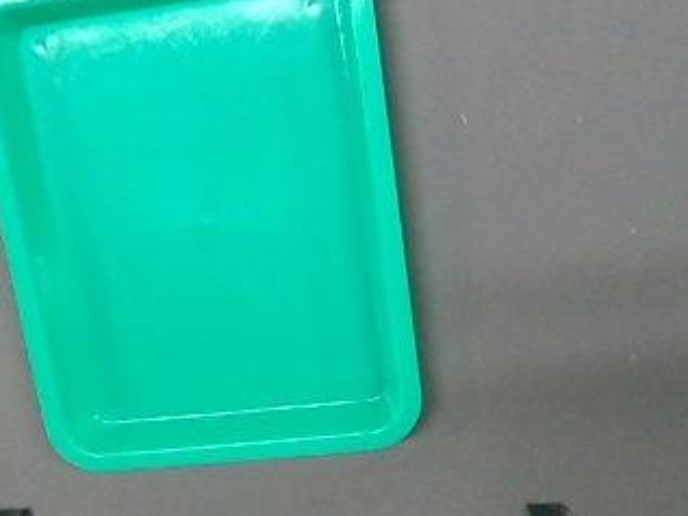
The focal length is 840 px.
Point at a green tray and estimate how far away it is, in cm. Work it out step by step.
Pixel: (183, 115)
Opposite edges: (6, 241), (393, 186)
Apparent size = √((393 - 6)² + (241 - 186)²) = 391 px
Actual size ≈ 26.1 cm
Distance from the camera = focal length · actual size / apparent size = 840 · 26.1 / 391 = 56.1 cm
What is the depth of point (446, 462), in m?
0.592
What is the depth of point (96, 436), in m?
0.596
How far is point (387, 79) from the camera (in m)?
0.541
